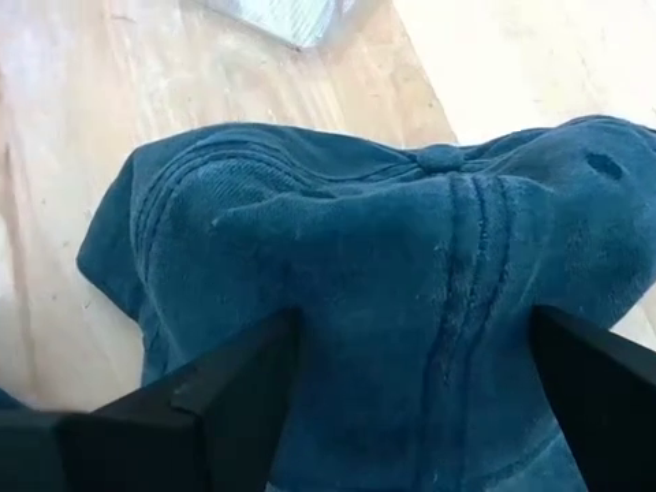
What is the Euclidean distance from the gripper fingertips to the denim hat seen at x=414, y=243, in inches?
1.0 in
